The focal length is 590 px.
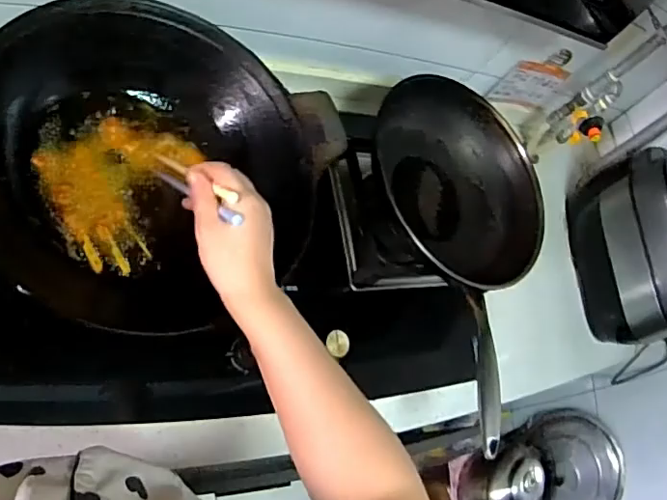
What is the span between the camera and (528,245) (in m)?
0.853

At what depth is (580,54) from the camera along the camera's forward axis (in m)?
1.060

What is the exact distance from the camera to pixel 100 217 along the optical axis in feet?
1.864

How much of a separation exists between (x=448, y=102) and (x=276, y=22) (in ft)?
0.932

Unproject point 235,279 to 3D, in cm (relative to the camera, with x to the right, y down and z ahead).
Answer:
(-7.7, 2.3, 46.8)

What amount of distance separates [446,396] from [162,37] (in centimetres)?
62.8

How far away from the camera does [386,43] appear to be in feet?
2.791

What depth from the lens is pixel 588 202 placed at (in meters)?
1.100

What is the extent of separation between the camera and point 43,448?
557mm

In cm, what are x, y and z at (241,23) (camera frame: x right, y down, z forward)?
(-10.9, -29.1, 72.1)

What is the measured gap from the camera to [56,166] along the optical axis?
559 mm

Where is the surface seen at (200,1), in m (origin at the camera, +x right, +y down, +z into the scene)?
(-0.153, -0.306, 0.674)

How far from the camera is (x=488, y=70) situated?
979 millimetres

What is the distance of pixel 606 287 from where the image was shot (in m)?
1.054
